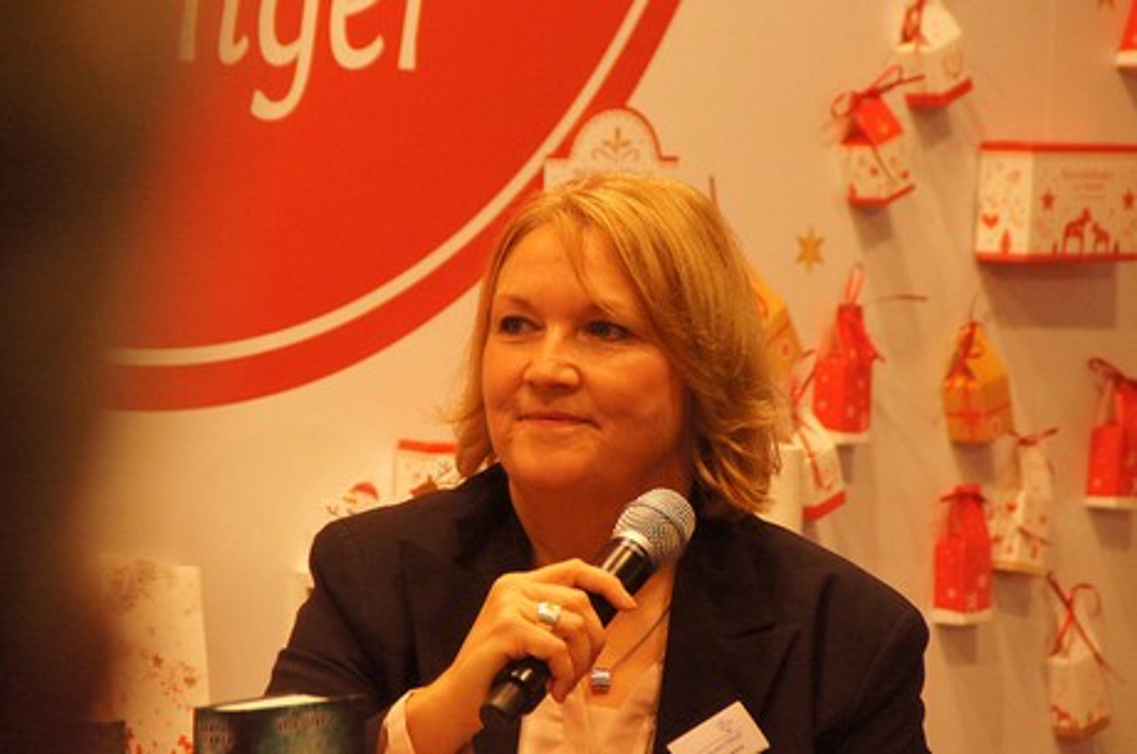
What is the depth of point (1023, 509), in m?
8.011
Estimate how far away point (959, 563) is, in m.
7.961
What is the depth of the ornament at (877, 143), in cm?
787.3
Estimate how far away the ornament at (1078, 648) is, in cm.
809.2
